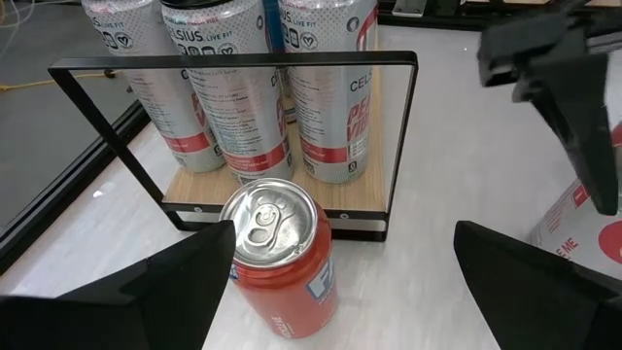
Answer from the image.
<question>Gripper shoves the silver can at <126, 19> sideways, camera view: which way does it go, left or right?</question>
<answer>left</answer>
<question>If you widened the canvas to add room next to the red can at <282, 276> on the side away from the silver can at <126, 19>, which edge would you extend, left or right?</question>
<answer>right</answer>
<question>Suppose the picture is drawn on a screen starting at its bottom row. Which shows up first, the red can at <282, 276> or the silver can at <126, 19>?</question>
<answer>the red can</answer>
